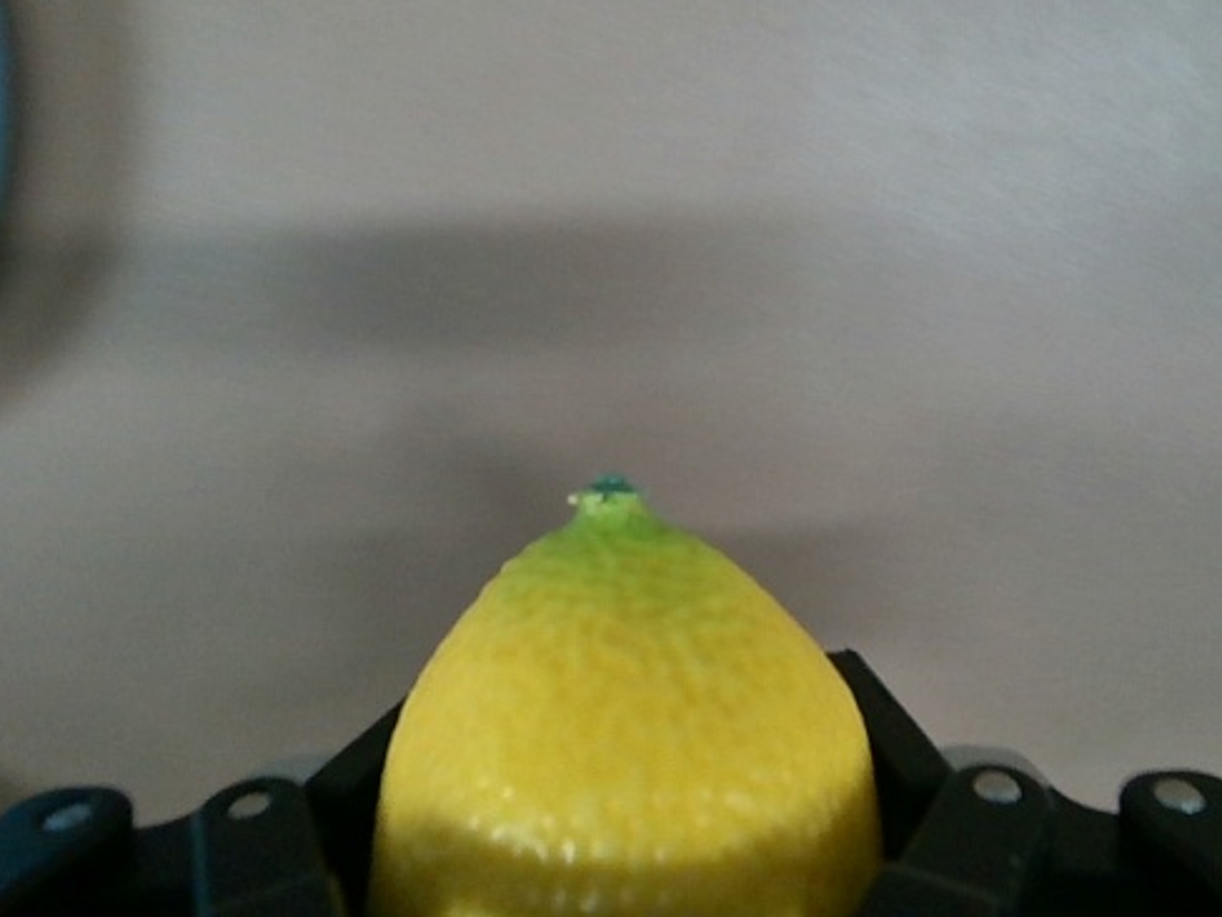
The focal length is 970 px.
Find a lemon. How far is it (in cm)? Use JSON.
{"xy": [629, 742], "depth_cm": 9.2}
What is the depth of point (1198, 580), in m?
0.230
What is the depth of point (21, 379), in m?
0.233
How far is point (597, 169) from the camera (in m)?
0.222
